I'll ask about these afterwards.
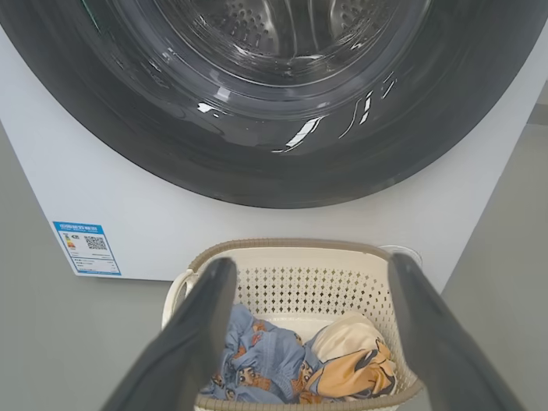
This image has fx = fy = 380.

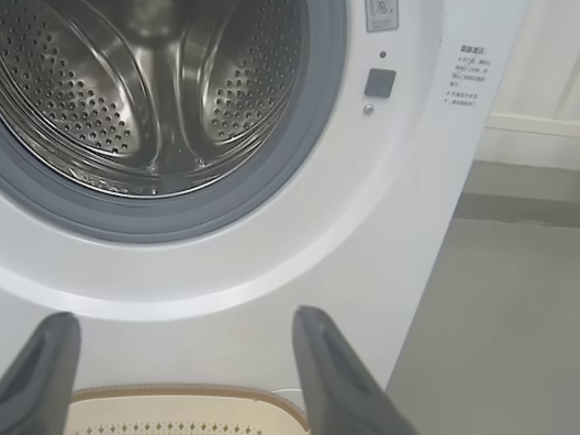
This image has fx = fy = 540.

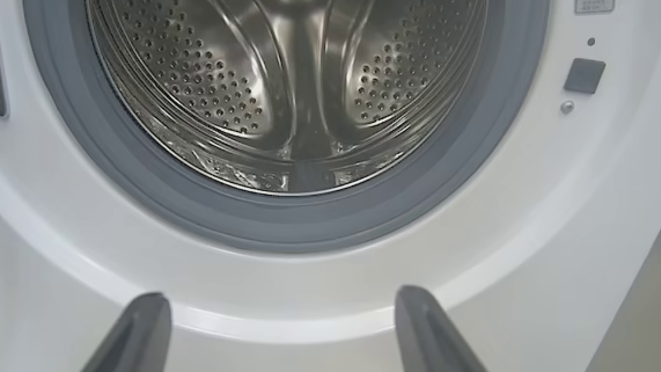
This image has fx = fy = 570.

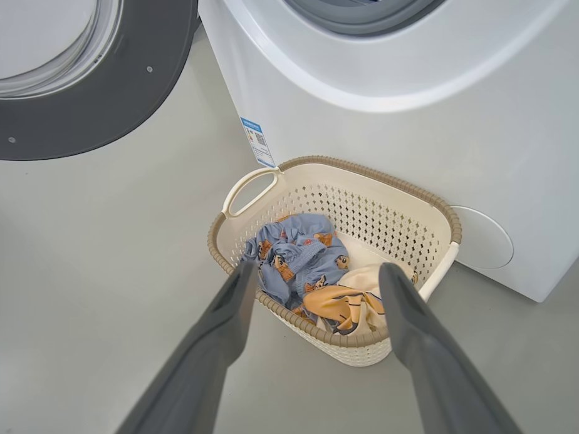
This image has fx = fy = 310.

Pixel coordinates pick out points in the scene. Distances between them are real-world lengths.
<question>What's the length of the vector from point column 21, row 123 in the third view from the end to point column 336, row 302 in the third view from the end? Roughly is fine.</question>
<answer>33 centimeters.</answer>
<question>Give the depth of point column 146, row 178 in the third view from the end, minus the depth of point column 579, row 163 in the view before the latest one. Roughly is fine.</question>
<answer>8 centimeters.</answer>
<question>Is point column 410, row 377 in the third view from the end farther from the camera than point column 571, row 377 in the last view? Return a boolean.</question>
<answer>True</answer>
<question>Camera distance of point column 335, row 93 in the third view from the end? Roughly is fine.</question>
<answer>46 centimeters.</answer>
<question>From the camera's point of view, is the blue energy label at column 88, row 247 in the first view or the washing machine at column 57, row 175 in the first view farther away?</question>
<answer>The blue energy label.</answer>
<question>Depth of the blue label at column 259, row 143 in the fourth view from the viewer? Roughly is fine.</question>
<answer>63 centimeters.</answer>
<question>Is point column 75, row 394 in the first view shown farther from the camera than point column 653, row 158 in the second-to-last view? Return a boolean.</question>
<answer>True</answer>
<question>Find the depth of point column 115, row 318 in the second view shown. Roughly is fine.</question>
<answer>50 centimeters.</answer>
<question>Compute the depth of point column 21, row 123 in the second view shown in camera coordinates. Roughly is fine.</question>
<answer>44 centimeters.</answer>
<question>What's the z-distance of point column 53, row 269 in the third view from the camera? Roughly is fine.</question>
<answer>41 centimeters.</answer>
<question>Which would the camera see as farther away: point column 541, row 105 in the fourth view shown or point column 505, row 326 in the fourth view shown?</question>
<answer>Point column 505, row 326 in the fourth view shown.</answer>
